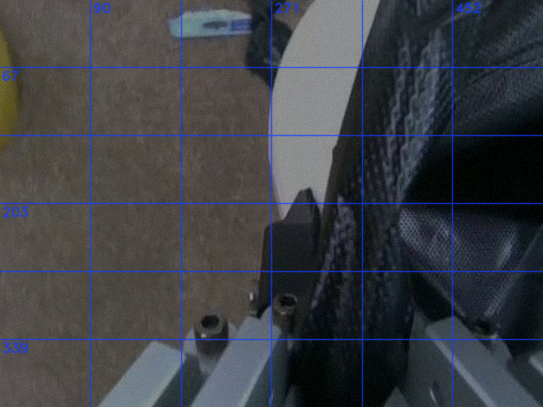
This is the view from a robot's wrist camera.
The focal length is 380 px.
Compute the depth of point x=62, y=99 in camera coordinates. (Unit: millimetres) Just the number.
386
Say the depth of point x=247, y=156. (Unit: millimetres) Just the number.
447
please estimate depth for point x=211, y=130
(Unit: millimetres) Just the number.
438
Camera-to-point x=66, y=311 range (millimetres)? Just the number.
342
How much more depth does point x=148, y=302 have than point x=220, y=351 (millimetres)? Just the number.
278
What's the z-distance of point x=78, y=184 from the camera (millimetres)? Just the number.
373
